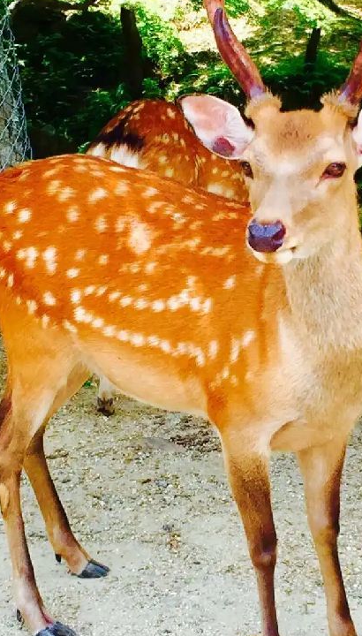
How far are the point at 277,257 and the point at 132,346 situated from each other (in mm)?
902

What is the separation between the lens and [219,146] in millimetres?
3049

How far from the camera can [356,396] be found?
314 centimetres

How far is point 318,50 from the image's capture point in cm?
1014

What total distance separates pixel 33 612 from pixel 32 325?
0.98m

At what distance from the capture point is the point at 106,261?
3.58 metres

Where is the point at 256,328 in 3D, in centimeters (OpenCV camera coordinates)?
(23, 3, 320)

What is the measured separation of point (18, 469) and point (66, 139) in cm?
480

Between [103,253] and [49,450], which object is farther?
[49,450]

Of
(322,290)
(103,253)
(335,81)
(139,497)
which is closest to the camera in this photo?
(322,290)

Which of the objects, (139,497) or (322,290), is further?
(139,497)

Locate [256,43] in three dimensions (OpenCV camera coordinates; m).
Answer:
(0.74, -2.70, 10.51)

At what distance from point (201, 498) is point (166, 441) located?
2.01 feet

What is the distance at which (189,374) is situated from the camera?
11.3 ft

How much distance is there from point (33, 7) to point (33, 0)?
8 cm

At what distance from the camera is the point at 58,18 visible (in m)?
9.81

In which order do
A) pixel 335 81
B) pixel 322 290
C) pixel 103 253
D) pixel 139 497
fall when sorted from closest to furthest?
pixel 322 290, pixel 103 253, pixel 139 497, pixel 335 81

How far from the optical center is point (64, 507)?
181 inches

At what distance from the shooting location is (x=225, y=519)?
4434mm

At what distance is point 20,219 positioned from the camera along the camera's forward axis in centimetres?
373

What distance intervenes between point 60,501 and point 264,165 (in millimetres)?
1984

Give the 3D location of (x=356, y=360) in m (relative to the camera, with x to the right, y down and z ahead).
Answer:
(0.50, 0.12, 3.07)

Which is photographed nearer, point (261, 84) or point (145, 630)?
point (261, 84)
